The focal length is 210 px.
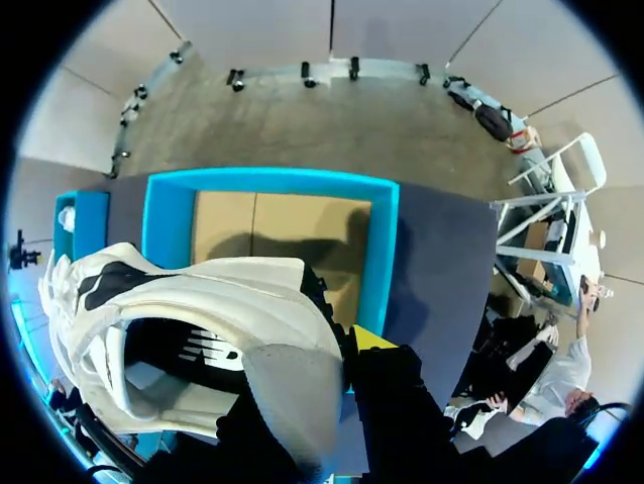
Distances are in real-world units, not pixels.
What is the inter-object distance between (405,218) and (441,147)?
43.92 inches

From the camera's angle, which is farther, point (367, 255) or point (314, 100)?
point (314, 100)

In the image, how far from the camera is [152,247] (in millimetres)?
271

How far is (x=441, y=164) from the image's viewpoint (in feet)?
3.686

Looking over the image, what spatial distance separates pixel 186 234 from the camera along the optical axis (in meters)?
0.370

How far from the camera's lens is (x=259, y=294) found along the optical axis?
8.0cm

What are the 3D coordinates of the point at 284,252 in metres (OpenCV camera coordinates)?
(-0.069, 0.018, 0.384)

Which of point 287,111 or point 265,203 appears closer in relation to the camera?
point 265,203

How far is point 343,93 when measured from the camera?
3.672ft

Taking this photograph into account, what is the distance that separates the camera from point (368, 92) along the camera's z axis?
111.5cm

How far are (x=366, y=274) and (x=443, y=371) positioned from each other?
351mm

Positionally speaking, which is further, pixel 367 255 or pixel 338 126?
pixel 338 126

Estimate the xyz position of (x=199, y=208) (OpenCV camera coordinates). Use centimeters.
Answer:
(-25.3, -7.0, 38.2)

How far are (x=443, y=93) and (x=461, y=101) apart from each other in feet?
0.490

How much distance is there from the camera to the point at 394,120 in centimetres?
112.0

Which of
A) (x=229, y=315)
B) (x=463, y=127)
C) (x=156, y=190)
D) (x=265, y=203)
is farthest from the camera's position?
(x=463, y=127)

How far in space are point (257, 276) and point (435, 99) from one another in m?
1.662

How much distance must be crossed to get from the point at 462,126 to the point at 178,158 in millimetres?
2025

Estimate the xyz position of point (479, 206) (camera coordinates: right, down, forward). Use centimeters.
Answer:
(34.9, -8.3, 37.4)

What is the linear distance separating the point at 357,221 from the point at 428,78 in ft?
4.672

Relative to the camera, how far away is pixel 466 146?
111.2 centimetres

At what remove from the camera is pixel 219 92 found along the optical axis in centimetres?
113.9

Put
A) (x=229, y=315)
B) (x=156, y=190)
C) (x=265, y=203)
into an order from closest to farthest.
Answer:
(x=229, y=315) → (x=156, y=190) → (x=265, y=203)
